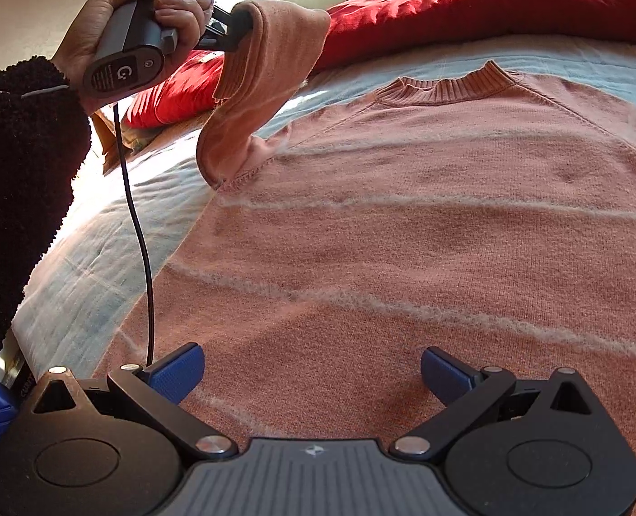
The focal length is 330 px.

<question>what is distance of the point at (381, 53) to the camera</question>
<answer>582 mm.</answer>
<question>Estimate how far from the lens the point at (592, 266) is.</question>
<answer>141 mm.</answer>
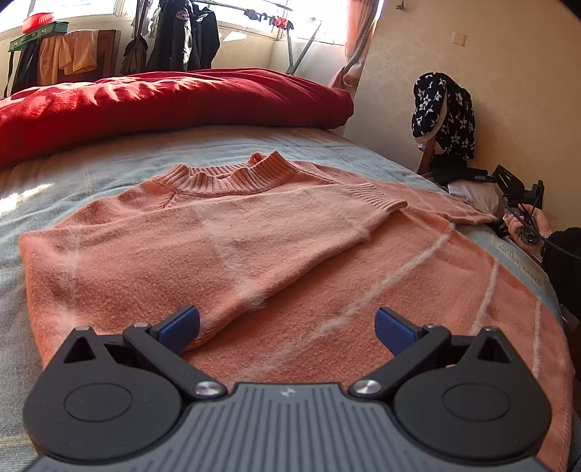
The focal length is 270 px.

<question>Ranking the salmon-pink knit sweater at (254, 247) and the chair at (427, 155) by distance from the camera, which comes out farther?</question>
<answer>The chair.</answer>
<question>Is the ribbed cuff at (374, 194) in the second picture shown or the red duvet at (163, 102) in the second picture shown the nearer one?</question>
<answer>The ribbed cuff.</answer>
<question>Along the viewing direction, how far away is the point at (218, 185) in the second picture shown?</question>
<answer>290 mm.</answer>
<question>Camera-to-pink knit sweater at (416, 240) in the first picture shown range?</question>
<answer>212 mm.</answer>
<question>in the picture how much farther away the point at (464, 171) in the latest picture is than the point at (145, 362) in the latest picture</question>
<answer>947 mm.</answer>
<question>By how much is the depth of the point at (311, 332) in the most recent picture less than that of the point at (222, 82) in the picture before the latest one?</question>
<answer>138 mm.</answer>
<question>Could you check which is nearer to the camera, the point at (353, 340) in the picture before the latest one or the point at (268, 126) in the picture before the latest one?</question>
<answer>The point at (353, 340) in the picture before the latest one.</answer>
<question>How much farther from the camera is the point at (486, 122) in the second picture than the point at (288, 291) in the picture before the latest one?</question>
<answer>842 mm.</answer>
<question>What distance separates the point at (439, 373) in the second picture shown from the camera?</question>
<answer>59 mm.</answer>
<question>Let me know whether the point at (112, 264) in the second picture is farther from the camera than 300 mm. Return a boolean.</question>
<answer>False</answer>
